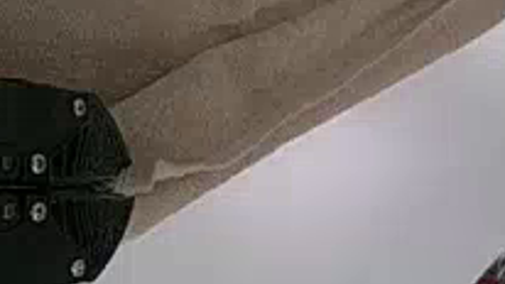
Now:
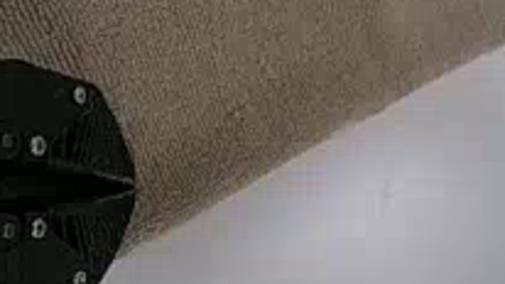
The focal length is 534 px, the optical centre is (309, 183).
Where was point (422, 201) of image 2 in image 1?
[293, 150]
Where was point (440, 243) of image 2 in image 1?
[307, 186]
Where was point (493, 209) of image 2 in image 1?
[361, 163]
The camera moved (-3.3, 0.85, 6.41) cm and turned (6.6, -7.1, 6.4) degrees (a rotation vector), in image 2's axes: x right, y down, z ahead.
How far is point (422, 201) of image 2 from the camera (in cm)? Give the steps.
Match in image 1: (293, 150)
Lens distortion: small
Corrected for the turn = (293, 150) rotated by (-6.6, 7.1, -6.4) degrees = (359, 210)
Disparity in x = 359 − 422 = -63 px
Pixels from centre = 359 − 309 = 50 px
Depth = (focal length × move right − pixels from centre × move ahead) / disparity = (534 × (-3.3) − 50 × 6.41) / (-63) = (-1762.2 − 320.5) / (-63) = -2082.7 / (-63) = 33.1 cm
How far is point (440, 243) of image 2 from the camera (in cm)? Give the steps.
Match in image 1: (307, 186)
Lens distortion: small
Corrected for the turn = (307, 186) rotated by (-6.6, 7.1, -6.4) degrees = (377, 244)
Disparity in x = 377 − 440 = -63 px
Pixels from centre = 377 − 309 = 68 px
Depth = (focal length × move right − pixels from centre × move ahead) / disparity = (534 × (-3.3) − 68 × 6.41) / (-63) = (-1762.2 − 435.88) / (-63) = -2198.08 / (-63) = 34.9 cm
